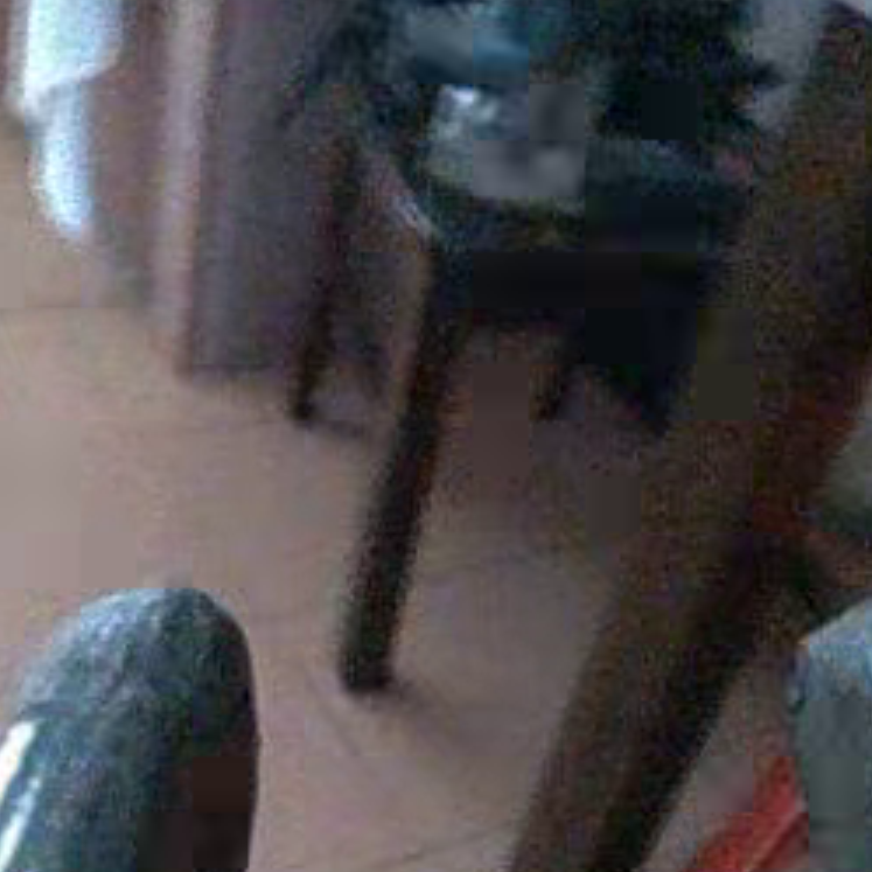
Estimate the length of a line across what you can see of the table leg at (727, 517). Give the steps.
Physical span ≈ 7.7 cm
Edge pixels: (653, 489), (797, 544)
Apparent span = √((797 - 653)² + (544 - 489)²) = 154 px
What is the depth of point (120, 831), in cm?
7.0
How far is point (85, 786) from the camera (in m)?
0.073
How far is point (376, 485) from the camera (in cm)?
101.4
